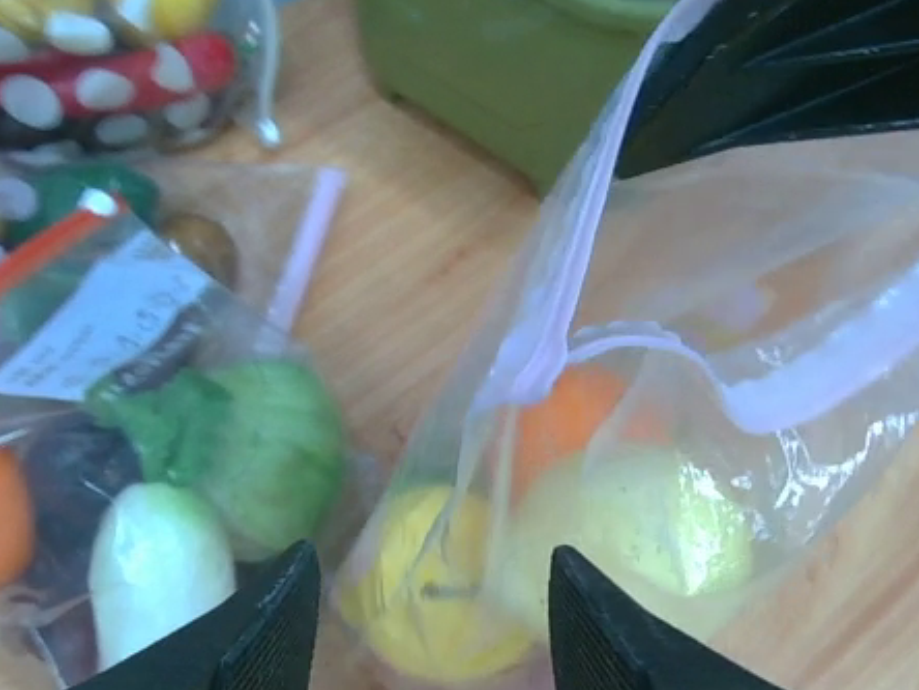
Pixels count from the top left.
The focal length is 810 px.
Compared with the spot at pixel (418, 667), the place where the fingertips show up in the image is higher.
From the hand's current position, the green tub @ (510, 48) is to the right.
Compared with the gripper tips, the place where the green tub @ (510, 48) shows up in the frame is higher.
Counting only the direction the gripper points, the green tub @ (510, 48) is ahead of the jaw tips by 363 millimeters.
